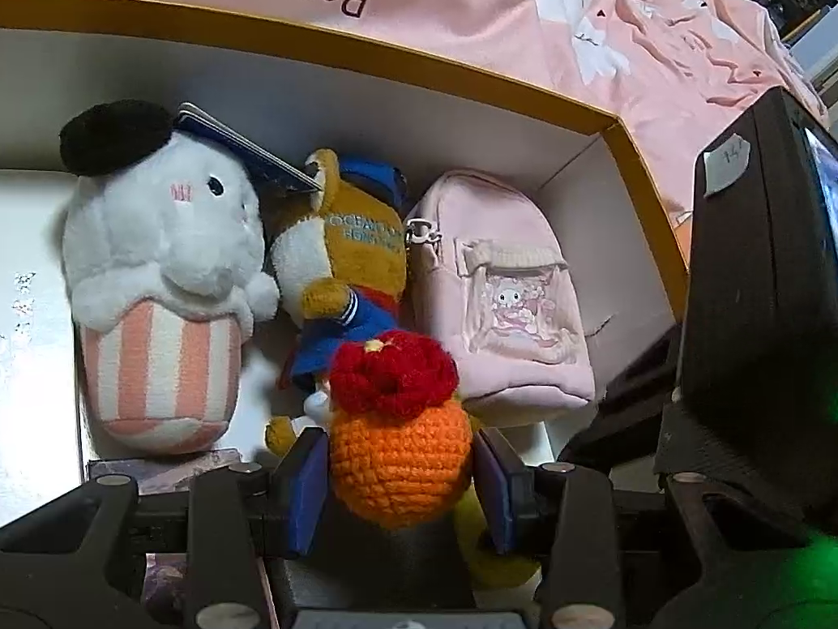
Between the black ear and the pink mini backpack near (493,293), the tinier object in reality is the black ear.
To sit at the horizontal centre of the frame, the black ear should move right.
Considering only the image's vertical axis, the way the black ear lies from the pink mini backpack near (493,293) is up.
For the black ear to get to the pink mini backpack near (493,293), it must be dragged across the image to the right.
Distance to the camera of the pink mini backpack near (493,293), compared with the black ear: farther.
